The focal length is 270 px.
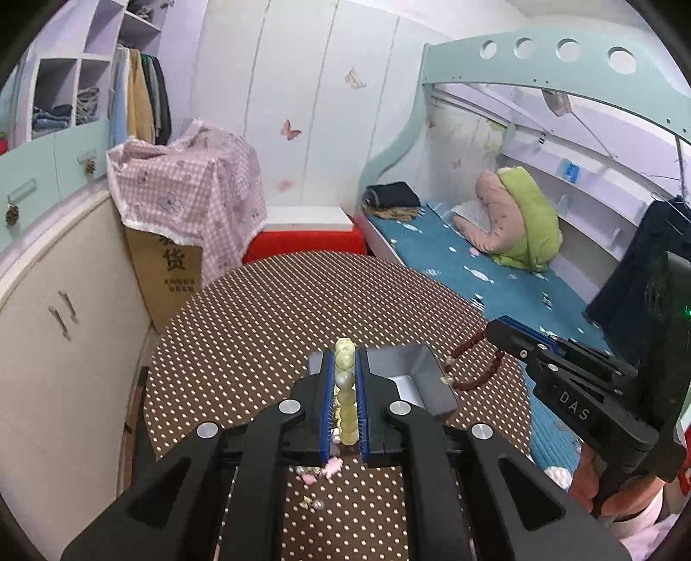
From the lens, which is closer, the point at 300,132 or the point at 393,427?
the point at 393,427

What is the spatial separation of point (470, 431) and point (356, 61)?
181.9 cm

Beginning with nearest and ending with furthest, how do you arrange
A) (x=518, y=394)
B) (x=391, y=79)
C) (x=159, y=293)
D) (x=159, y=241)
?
(x=518, y=394), (x=159, y=241), (x=159, y=293), (x=391, y=79)

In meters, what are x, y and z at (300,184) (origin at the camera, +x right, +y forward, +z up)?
(-0.303, 1.631, 0.687)

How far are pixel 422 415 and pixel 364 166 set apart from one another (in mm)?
1808

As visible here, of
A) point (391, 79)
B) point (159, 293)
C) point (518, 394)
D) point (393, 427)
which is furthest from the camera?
point (391, 79)

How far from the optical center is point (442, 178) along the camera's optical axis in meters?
1.81

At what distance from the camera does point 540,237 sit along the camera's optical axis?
124.2 centimetres

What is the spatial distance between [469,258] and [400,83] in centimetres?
120.6

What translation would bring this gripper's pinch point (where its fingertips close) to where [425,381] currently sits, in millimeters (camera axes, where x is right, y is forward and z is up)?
(98, 176, -79)

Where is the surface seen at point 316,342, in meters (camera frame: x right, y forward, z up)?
(-0.043, 0.377, -0.077)

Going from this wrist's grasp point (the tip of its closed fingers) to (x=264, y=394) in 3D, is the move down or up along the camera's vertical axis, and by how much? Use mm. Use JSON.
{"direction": "down", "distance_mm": 92}

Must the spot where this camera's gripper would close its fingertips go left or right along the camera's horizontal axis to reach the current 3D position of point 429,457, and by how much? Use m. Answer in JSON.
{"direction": "right", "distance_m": 0.021}

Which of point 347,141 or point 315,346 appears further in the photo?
point 347,141

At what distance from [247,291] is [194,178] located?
0.60m

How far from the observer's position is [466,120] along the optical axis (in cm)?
154.6

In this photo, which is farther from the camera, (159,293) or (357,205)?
(357,205)

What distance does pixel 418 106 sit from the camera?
1424mm

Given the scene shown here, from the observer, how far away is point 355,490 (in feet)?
0.71

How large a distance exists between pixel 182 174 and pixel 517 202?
1.68 m

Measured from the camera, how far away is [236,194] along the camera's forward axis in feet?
3.39

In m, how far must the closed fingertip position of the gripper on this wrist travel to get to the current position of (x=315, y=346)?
0.25

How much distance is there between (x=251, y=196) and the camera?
1281 millimetres

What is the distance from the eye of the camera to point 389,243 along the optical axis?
4.584 feet

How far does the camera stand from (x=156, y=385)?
0.26 meters

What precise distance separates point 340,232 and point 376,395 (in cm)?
147.1

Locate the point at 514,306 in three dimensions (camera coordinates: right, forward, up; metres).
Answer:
(0.773, 1.056, -0.080)
